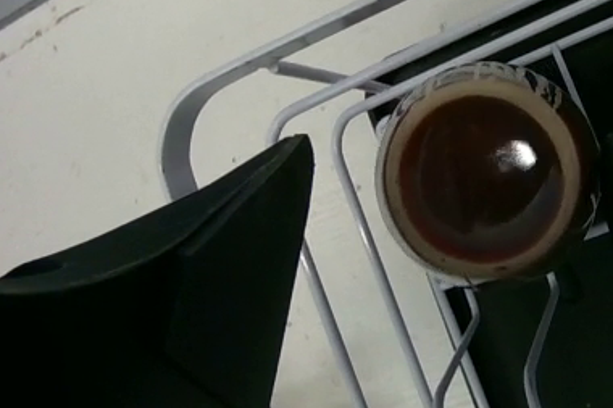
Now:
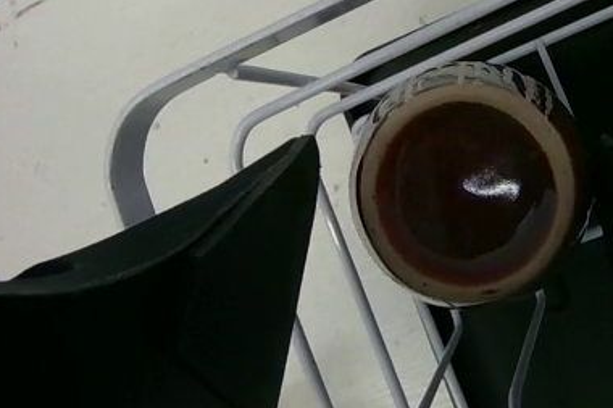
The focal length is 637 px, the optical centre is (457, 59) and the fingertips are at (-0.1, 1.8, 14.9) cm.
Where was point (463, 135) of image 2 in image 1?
[478, 125]
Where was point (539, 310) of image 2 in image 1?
[553, 297]
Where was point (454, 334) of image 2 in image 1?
[471, 322]
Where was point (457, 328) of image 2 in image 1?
[474, 316]
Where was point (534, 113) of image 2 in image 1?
[543, 106]
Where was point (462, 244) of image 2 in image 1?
[477, 224]
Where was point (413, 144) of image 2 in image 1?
[434, 133]
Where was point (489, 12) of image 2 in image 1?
[506, 15]
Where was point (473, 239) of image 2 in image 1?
[487, 220]
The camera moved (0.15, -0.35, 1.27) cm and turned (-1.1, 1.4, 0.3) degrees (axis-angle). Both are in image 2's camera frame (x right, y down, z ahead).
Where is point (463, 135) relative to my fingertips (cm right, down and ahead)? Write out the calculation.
In image 1: (478, 125)
Lens distortion: small
Corrected for the turn = (478, 125) rotated by (1.1, -1.4, -0.3) degrees = (463, 113)
Parallax in y = 113 − 135 = -22 px
Pixels from centre = 113 − 59 = 54 px
Depth = (focal length × move down − pixels from centre × move ahead) ÷ parallax = (637 × (-0.35) − 54 × 1.27) ÷ (-22) = (-222.95 − 68.58) ÷ (-22) = -291.53 ÷ (-22) = 13.3 cm
Right of the camera = (x − centre x) × depth ÷ focal length = (463 − 457) × 13.3 ÷ 637 = 0.1 cm
Down from the camera = (y − centre y) × depth ÷ focal length = (135 − 59) × 13.3 ÷ 637 = 1.6 cm
From the fingertips = (right, down, depth) − fingertips = (0.1, 1.6, 13.3) − (-0.1, 1.8, 14.9) = (0.2, -0.2, -1.6) cm
Between the fingers? maybe
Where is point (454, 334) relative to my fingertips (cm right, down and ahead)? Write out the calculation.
In image 1: (471, 322)
Lens distortion: small
Corrected for the turn = (471, 322) rotated by (1.1, -1.4, -0.3) degrees = (457, 308)
Parallax in y = 308 − 334 = -26 px
Pixels from centre = 308 − 59 = 249 px
Depth = (focal length × move down − pixels from centre × move ahead) ÷ parallax = (637 × (-0.35) − 249 × 1.27) ÷ (-26) = (-222.95 − 316.23) ÷ (-26) = -539.18 ÷ (-26) = 20.7 cm
Right of the camera = (x − centre x) × depth ÷ focal length = (454 − 457) × 20.7 ÷ 637 = -0.1 cm
Down from the camera = (y − centre y) × depth ÷ focal length = (334 − 59) × 20.7 ÷ 637 = 8.9 cm
From the fingertips = (right, down, depth) − fingertips = (-0.1, 8.9, 20.7) − (-0.1, 1.8, 14.9) = (0.0, 7.1, 5.8) cm
Between the fingers? no
